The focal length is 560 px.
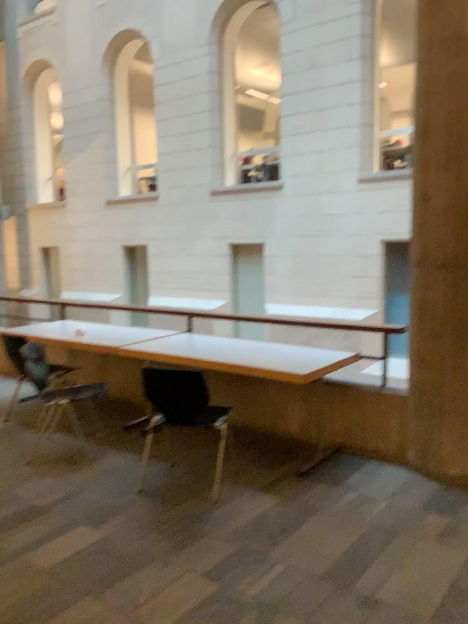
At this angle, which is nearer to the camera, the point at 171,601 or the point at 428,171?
the point at 171,601

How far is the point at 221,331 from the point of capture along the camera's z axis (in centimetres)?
495

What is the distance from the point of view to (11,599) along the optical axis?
2.49m

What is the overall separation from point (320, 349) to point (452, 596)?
204 cm

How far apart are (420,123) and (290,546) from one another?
2.58 meters

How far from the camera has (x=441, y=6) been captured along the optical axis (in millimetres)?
3338

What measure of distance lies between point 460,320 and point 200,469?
1.98 m

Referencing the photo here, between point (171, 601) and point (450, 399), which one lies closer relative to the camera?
point (171, 601)

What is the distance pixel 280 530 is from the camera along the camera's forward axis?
3.05 m

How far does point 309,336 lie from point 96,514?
236 centimetres

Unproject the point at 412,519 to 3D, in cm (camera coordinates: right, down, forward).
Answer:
(100, 116, 315)

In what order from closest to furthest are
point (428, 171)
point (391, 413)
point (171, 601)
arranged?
1. point (171, 601)
2. point (428, 171)
3. point (391, 413)

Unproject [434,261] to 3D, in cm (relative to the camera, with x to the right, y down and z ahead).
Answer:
(125, -31, 351)

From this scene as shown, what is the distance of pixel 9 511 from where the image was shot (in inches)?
130

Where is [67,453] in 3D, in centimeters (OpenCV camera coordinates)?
(-122, 104, 414)

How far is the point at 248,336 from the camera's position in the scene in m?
4.80

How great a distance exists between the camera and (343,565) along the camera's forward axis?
2.72 metres

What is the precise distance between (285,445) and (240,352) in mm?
828

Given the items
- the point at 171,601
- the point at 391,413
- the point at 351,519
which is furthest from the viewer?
the point at 391,413

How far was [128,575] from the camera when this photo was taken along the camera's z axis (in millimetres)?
2660

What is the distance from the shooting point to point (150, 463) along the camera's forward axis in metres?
3.99

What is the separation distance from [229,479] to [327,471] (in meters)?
0.68
